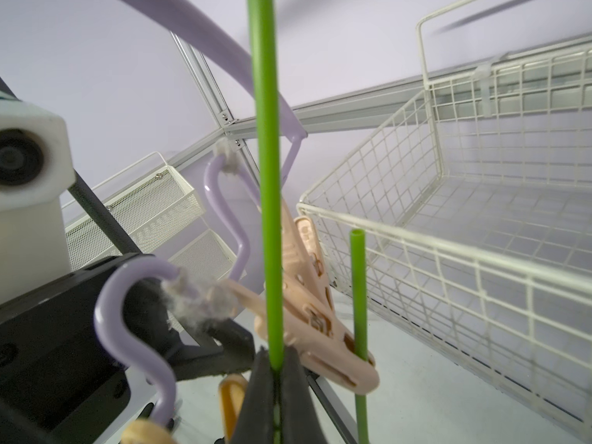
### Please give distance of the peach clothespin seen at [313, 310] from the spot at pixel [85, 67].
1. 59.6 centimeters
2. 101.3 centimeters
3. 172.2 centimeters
1

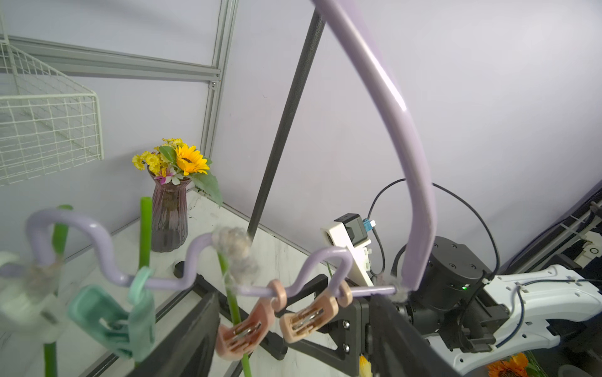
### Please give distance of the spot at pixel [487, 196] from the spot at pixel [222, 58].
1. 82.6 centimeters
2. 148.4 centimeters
1

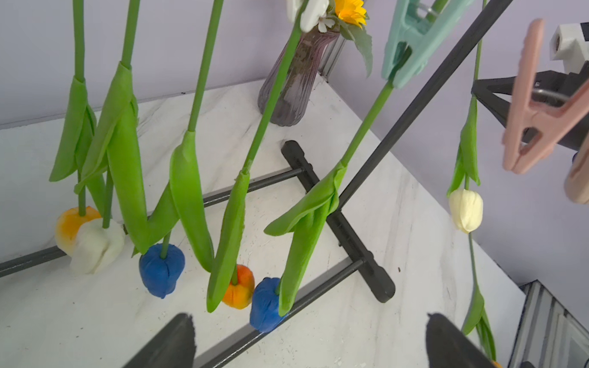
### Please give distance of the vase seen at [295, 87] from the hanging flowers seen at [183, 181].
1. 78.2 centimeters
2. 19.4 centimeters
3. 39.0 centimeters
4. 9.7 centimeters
3

